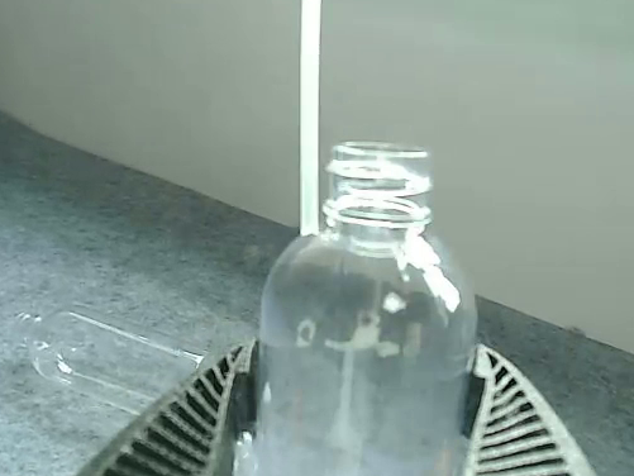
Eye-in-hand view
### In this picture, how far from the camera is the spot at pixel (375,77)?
around 45.8 cm

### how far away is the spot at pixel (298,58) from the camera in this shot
around 48.3 cm

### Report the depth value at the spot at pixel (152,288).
around 40.7 cm

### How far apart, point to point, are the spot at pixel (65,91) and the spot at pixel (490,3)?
around 44.8 cm

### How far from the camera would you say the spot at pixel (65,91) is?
around 62.1 cm

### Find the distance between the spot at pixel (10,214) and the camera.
around 47.9 cm

